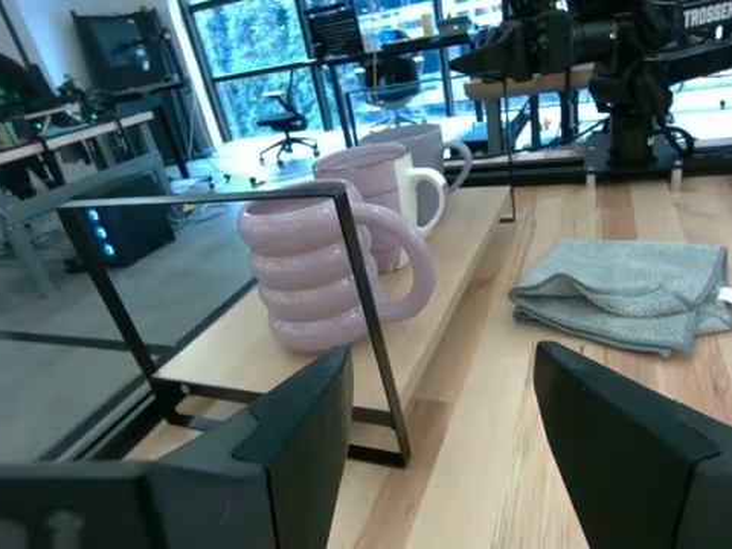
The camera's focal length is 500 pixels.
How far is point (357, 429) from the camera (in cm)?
34.4
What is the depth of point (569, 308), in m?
0.409
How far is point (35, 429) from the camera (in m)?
1.827
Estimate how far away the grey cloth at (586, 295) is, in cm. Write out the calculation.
Physical size ≈ 16.1 cm
Edge pixels: (511, 292), (717, 301)
Size in pixels = √((717 − 511)² + (301 − 292)²) = 206 px
Distance = focal length × physical size ÷ size in pixels = 500 × 16.1 ÷ 206 = 39.1 cm
